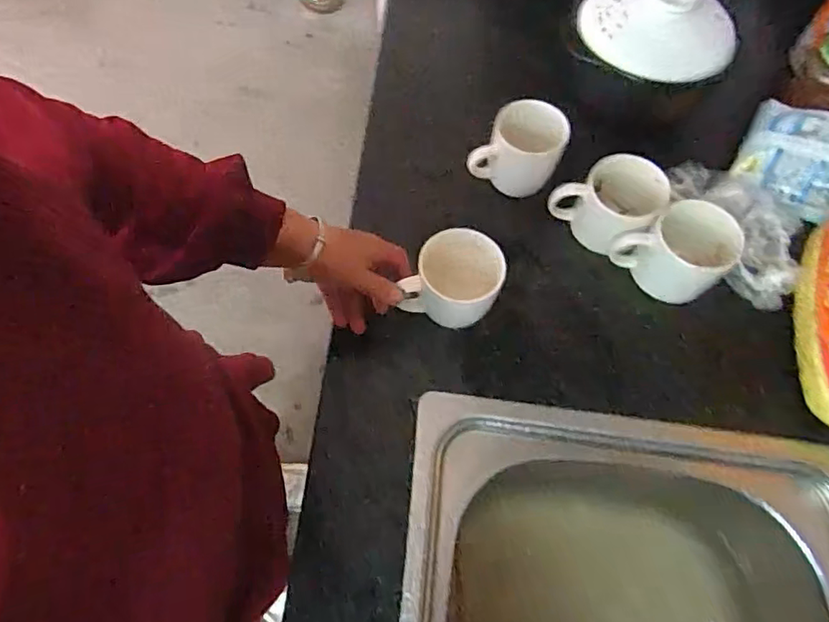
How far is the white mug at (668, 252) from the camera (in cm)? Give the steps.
Endpoints: (636, 284), (731, 215)
True size ≈ 11.8 cm
Size in pixels = √((731 − 636)² + (284 − 215)²) = 117 px
Focal length ≈ 560 px
Depth = focal length × true size / size in pixels = 560 × 11.8 / 117 = 56.5 cm
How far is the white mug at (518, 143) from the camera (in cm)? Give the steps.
Endpoints: (551, 104), (495, 189)
True size ≈ 11.3 cm
Size in pixels = √((551 − 495)² + (189 − 104)²) = 102 px
Depth = focal length × true size / size in pixels = 560 × 11.3 / 102 = 62.0 cm
